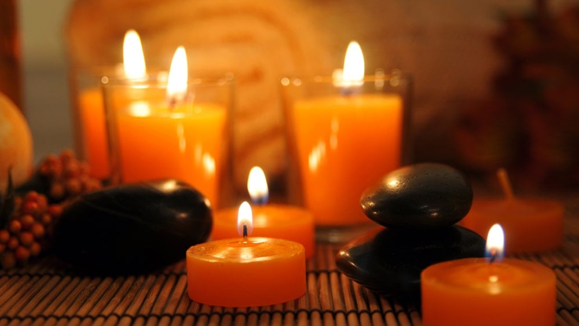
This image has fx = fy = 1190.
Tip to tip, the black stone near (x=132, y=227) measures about 5 centimetres.
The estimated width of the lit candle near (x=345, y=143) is 4 centimetres.
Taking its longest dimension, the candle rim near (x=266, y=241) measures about 4 centimetres.
